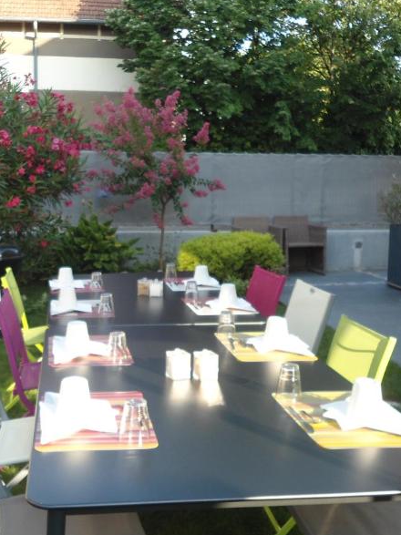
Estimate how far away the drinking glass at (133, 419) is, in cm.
247.5
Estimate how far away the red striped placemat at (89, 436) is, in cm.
231.8
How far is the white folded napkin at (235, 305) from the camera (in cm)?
452.0
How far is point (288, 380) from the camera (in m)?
2.785
